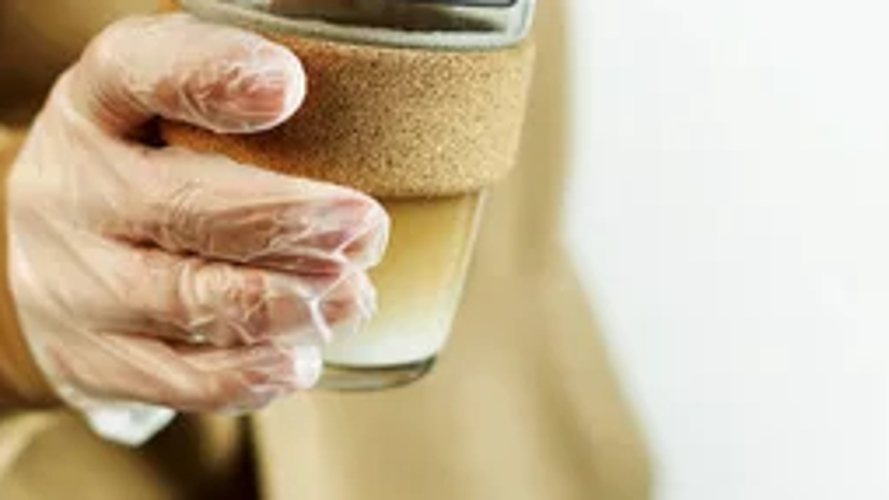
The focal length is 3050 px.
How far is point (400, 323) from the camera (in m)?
0.760
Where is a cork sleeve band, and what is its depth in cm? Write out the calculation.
Pixel: (390, 120)
Edge pixels: (166, 138), (526, 106)
Size in the image = √((526 − 166)² + (138 − 106)²) = 361 px
Actual size ≈ 8.6 cm
Depth = focal length × actual size ÷ size in the image = 3050 × 8.6 ÷ 361 = 72.7 cm
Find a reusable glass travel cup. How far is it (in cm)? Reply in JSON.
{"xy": [372, 43], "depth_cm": 71.2}
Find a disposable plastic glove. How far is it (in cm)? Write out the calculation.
Pixel: (176, 232)
Edge pixels: (148, 19), (204, 410)
Size in the image = √((204 − 148)² + (410 − 19)²) = 395 px
Actual size ≈ 9.9 cm
Depth = focal length × actual size ÷ size in the image = 3050 × 9.9 ÷ 395 = 76.4 cm
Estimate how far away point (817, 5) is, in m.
0.986
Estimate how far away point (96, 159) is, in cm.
77.2
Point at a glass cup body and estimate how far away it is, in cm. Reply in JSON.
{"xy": [411, 222], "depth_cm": 74.3}
